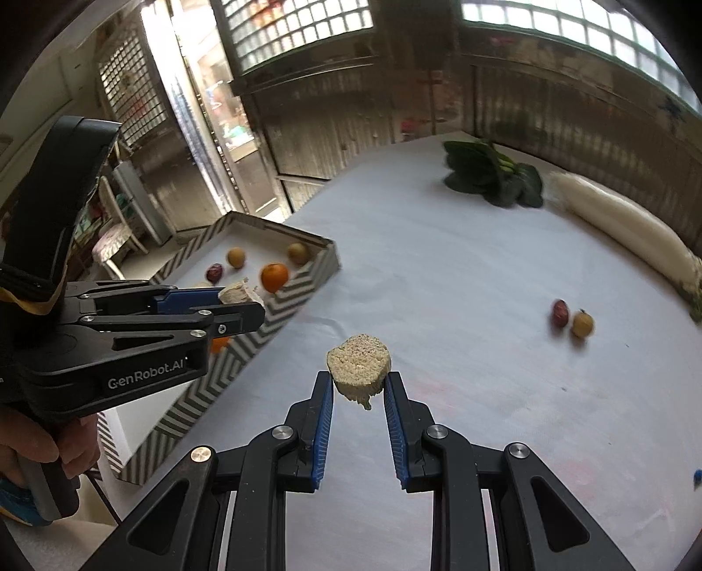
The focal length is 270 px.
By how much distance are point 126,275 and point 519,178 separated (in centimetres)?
317.4

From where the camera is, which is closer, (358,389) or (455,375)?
(358,389)

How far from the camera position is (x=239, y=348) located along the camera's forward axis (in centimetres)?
22.1

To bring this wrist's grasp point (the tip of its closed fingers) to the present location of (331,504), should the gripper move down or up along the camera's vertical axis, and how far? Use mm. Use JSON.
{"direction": "down", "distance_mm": 97}

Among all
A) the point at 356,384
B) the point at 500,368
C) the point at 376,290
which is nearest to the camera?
the point at 356,384

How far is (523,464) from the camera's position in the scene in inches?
2.26

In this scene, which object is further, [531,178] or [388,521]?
[531,178]

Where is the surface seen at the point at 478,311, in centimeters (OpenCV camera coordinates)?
(11.3, 0.0, 22.8)

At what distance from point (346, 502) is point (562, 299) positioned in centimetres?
26.5

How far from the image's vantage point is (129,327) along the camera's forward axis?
0.08 m

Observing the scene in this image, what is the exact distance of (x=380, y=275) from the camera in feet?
0.91

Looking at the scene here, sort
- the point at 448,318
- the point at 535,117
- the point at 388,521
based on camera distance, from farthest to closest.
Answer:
the point at 535,117, the point at 448,318, the point at 388,521

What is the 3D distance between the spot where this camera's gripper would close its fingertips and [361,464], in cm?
8.2

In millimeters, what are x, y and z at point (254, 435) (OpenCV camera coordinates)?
(-81, 100, 194)

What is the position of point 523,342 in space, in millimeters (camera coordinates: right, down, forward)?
(146, 26, 199)

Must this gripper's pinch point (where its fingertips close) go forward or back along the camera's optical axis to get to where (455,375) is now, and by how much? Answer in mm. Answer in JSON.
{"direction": "forward", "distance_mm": 68}

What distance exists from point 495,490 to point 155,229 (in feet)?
9.73

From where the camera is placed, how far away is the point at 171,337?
8.8cm

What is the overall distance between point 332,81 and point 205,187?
1407mm

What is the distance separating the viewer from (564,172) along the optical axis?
362mm

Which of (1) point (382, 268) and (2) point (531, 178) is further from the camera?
(2) point (531, 178)

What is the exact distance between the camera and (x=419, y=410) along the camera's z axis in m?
0.09

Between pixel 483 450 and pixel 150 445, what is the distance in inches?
9.73

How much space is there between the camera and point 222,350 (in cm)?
20.5

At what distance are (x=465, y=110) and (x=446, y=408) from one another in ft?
1.93

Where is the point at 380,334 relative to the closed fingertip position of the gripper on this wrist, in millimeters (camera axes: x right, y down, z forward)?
(22, -17, 104)

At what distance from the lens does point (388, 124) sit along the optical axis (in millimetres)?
583
